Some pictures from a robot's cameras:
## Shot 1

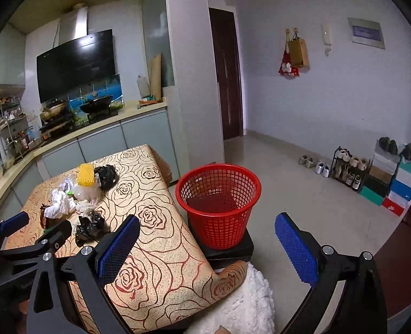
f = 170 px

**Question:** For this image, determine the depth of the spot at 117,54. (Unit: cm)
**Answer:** Approximately 122.8cm.

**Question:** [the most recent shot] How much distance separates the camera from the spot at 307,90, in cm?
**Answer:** Approximately 145.9cm.

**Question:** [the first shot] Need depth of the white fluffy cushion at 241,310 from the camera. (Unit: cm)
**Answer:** Approximately 19.5cm.

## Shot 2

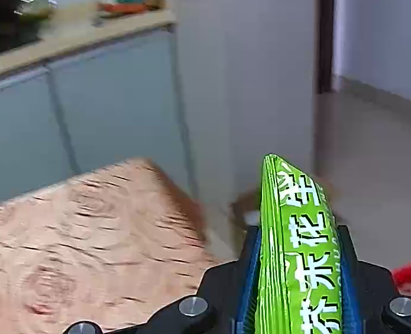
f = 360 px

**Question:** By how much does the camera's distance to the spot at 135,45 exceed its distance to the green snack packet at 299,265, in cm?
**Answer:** Approximately 91.4cm.

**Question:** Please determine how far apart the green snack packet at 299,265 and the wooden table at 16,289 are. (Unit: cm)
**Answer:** Approximately 34.0cm.

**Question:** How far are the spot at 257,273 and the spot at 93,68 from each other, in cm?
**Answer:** Approximately 98.3cm.

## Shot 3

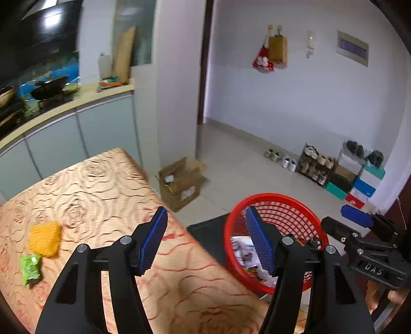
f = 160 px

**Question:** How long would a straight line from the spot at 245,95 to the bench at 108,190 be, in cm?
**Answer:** Approximately 196.8cm.

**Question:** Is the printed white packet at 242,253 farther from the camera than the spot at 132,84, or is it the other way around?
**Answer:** The spot at 132,84.

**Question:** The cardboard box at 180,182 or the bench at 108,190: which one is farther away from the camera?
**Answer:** The cardboard box.

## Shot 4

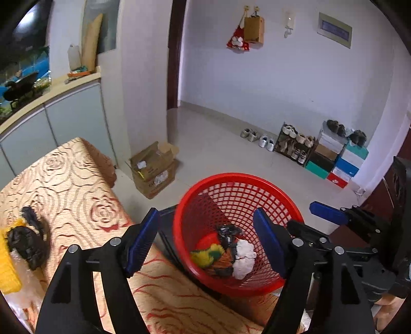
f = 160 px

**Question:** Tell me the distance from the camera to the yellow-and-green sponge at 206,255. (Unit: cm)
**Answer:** Approximately 26.2cm.

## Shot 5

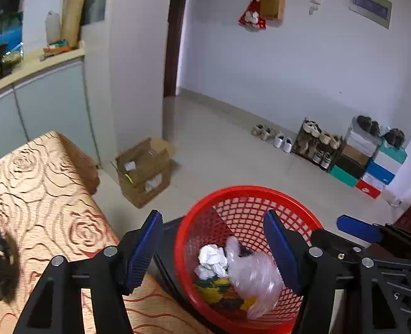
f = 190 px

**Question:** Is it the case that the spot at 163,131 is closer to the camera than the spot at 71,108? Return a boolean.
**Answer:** False

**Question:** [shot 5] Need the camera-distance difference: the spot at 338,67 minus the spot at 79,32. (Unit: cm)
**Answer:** Approximately 55.7cm.

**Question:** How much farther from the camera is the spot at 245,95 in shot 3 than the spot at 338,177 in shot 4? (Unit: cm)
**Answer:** 55.5cm.

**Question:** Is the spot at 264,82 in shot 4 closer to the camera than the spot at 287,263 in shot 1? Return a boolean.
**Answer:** False

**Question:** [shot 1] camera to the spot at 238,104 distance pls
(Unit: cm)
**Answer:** Approximately 235.5cm.

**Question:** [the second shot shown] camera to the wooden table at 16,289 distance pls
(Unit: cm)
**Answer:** Approximately 32.5cm.

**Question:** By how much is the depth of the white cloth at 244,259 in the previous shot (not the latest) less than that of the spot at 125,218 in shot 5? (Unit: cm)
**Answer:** 64.5cm.

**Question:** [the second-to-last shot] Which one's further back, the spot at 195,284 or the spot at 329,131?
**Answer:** The spot at 329,131.

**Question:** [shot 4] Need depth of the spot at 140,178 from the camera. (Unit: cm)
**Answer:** Approximately 90.2cm.

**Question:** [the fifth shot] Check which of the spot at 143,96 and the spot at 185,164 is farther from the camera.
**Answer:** The spot at 185,164.

